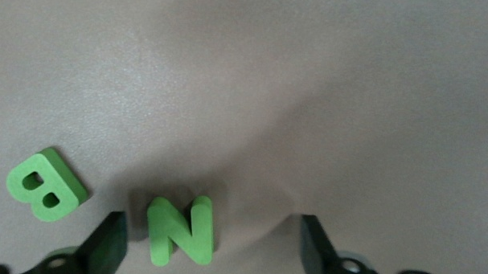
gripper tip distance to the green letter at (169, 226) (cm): 3.0
